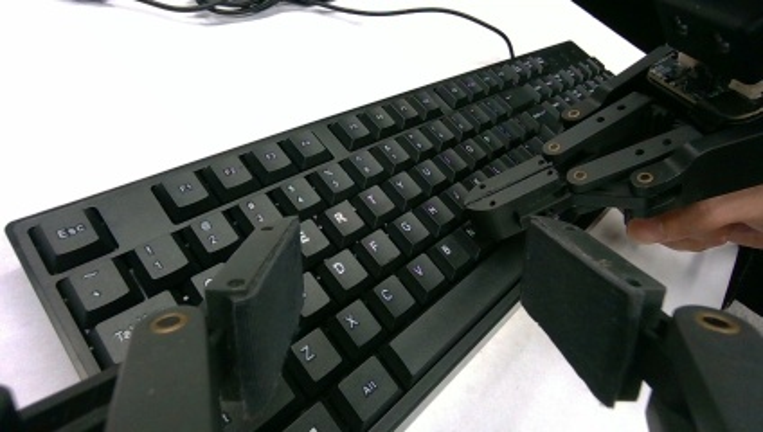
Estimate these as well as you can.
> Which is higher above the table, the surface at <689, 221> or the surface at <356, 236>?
surface at <689, 221>
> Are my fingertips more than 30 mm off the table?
Yes
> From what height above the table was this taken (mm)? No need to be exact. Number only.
152
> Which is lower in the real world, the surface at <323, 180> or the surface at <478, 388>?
surface at <478, 388>
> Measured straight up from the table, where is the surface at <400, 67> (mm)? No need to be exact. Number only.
0
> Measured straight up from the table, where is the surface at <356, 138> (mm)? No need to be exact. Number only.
23
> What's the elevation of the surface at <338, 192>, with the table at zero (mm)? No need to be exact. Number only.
23
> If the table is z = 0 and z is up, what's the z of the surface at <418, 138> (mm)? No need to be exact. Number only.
22
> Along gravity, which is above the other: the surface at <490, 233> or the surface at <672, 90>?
surface at <672, 90>
